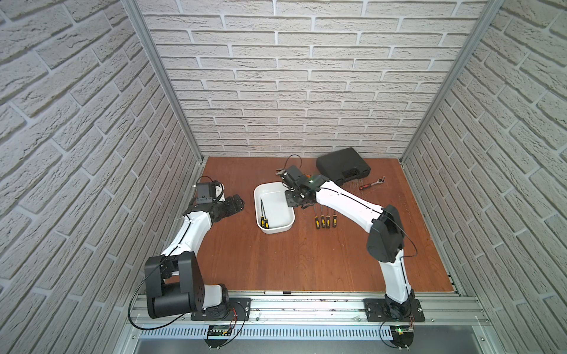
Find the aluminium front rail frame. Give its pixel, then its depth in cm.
(309, 318), 75.0 cm
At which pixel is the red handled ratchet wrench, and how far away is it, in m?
(381, 180), 1.115 m
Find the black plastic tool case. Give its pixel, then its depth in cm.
(350, 165), 114.8 cm
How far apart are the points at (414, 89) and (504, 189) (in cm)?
52.9
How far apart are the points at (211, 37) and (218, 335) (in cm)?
106.5
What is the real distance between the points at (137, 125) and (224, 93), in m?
0.38
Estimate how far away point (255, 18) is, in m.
0.75
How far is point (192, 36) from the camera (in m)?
0.80
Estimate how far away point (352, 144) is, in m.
1.21
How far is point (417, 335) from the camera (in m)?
0.72
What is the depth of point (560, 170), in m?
0.53
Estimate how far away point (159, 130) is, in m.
0.89
